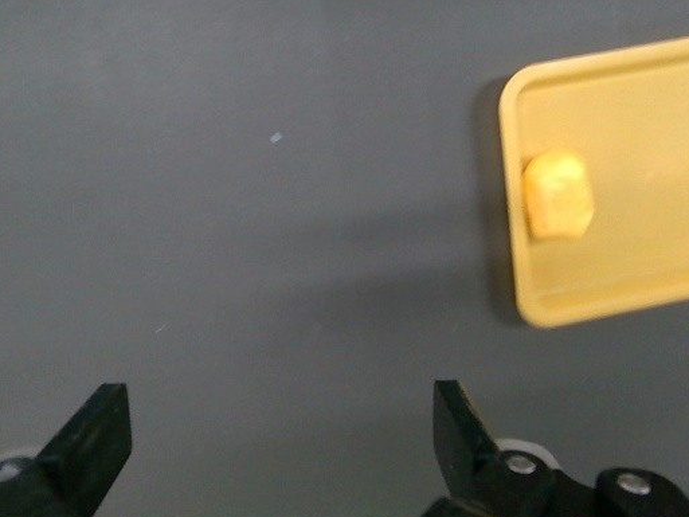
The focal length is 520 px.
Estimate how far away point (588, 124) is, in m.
0.512
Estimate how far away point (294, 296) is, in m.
0.526
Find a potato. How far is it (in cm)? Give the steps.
Pixel: (558, 196)
Endpoints: (551, 150), (564, 238)
Size in pixels = √((564 − 551)² + (238 − 150)²) = 89 px
Real size ≈ 8.4 cm
Depth = focal length × real size ÷ size in pixels = 520 × 8.4 ÷ 89 = 49.1 cm
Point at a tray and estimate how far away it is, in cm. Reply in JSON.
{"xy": [662, 160], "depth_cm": 52.5}
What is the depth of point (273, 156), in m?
0.497
